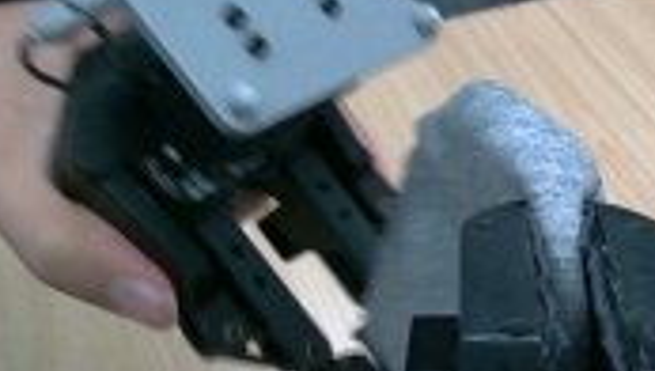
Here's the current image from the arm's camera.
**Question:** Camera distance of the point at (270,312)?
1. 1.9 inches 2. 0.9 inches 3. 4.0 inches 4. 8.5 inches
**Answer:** 4

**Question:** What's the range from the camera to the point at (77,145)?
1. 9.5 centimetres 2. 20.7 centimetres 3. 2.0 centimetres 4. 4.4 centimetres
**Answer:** 2

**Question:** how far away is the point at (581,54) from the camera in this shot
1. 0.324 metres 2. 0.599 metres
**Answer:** 2

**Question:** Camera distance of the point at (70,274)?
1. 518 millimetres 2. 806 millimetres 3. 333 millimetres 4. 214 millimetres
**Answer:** 4

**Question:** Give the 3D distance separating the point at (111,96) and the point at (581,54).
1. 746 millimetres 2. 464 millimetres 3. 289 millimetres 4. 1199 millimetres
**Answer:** 2

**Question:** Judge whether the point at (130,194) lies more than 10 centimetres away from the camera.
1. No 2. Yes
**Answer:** 2

